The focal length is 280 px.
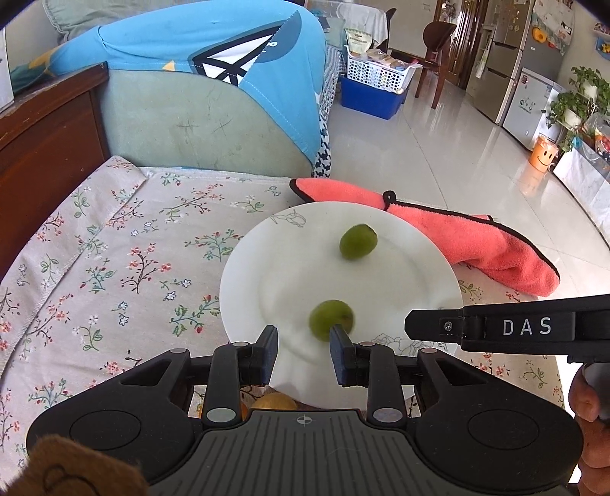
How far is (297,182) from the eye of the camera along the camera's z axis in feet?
1.007

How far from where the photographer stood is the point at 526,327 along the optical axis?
79 millimetres

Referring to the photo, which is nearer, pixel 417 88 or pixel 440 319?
pixel 440 319

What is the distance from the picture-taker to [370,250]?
0.258 meters

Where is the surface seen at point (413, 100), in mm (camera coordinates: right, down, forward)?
(931, -1408, 2034)

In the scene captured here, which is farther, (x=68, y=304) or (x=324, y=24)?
(x=324, y=24)

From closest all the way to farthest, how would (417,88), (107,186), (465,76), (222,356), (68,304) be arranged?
(222,356), (68,304), (107,186), (417,88), (465,76)

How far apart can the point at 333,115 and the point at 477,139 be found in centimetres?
111.2

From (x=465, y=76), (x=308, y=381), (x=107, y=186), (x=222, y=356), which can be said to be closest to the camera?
(x=222, y=356)

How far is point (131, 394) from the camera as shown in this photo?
0.200ft

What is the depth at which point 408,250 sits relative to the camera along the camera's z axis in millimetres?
263

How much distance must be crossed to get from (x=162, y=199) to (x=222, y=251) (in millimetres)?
130

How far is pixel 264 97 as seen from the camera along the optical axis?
28.8 cm

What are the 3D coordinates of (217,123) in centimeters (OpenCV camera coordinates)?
(-11.2, -17.8, 31.9)

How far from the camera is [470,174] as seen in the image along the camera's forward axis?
1196 millimetres

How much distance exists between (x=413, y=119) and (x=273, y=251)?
1821mm

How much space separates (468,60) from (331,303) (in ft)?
16.483

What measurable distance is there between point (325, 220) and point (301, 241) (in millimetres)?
36

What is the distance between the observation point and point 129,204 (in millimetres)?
310

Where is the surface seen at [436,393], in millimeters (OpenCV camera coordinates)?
(36, 36, 67)

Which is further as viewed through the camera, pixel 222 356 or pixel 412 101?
pixel 412 101

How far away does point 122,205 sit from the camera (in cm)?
30.3

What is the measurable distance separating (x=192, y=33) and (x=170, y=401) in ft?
1.168
